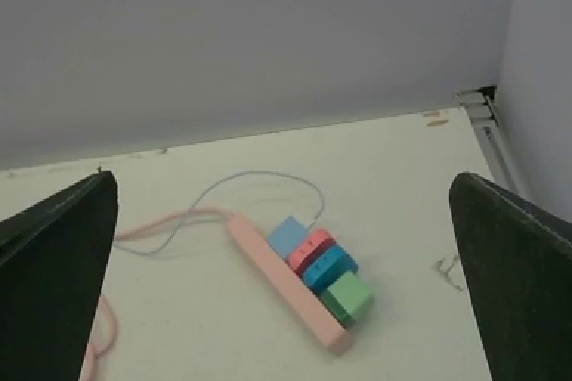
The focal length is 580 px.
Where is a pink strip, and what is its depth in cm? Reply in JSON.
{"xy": [317, 318], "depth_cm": 60.2}
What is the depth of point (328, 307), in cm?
61.5
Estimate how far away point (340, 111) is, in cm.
88.4
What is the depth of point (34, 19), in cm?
73.3
